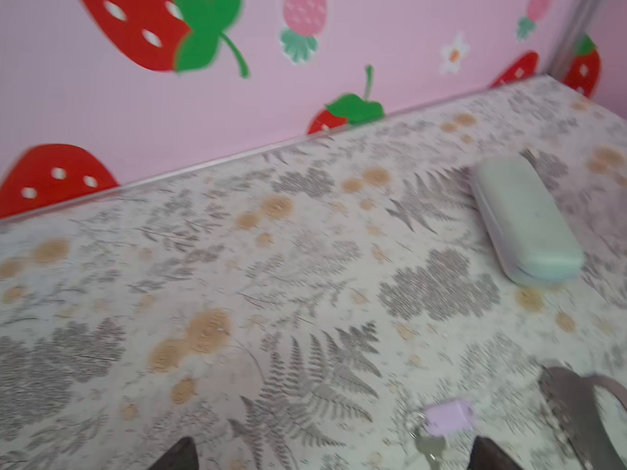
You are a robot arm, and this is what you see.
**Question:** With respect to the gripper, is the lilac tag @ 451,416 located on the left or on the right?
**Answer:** The answer is right.

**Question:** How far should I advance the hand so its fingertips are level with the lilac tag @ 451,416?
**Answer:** 12.7 centimeters more.

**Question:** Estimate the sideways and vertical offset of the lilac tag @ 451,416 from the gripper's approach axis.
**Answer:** Move the gripper 10.0 centimeters to the right and 13.3 centimeters down.

